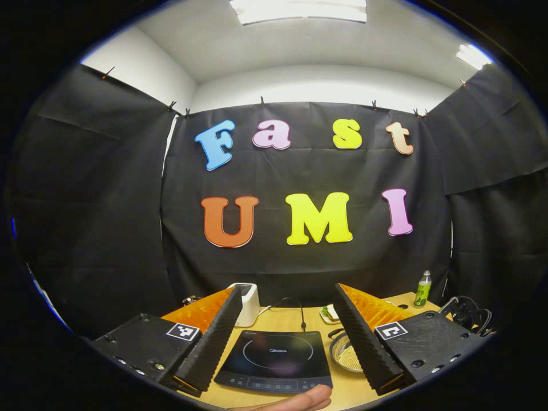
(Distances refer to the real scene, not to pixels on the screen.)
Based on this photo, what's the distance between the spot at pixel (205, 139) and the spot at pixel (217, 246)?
~71.9 cm.
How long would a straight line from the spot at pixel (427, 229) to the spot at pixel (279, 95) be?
~157.6 cm.
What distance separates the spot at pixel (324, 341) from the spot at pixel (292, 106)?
~139.7 cm.
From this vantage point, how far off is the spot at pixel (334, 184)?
~91.0 cm.
